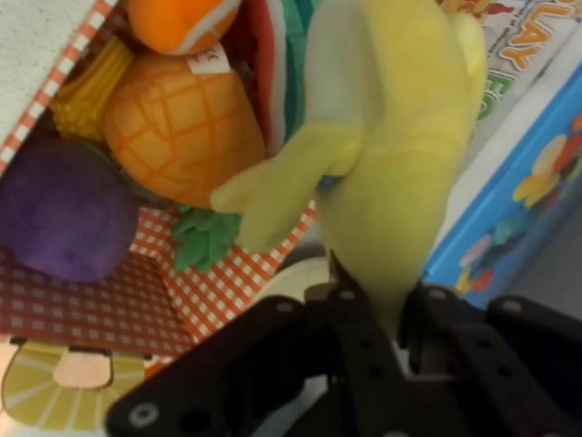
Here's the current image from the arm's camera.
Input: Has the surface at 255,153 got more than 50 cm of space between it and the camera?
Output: no
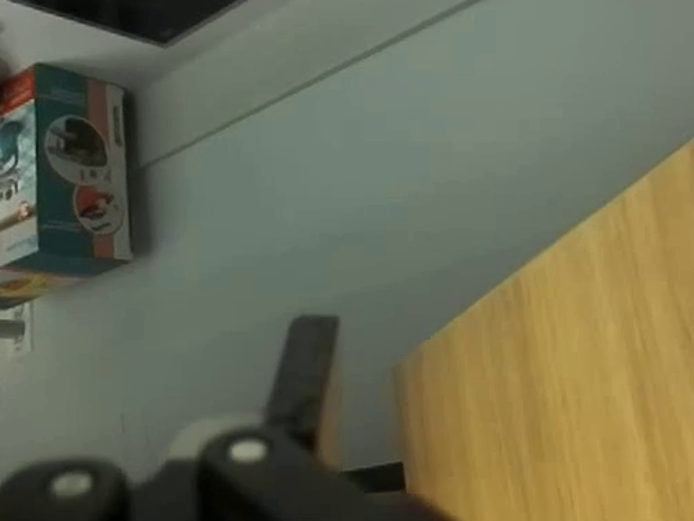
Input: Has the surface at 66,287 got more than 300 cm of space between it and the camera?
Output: no
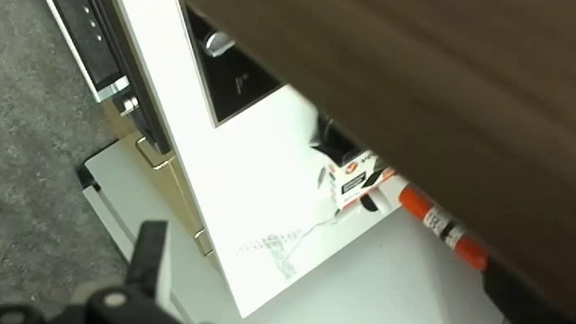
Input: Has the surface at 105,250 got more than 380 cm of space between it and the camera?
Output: no
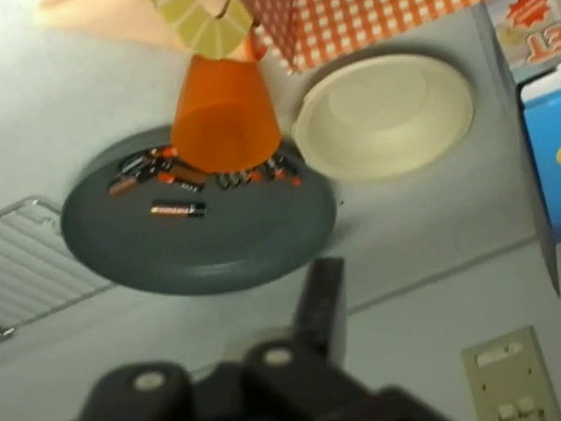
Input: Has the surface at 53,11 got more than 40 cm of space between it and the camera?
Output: yes
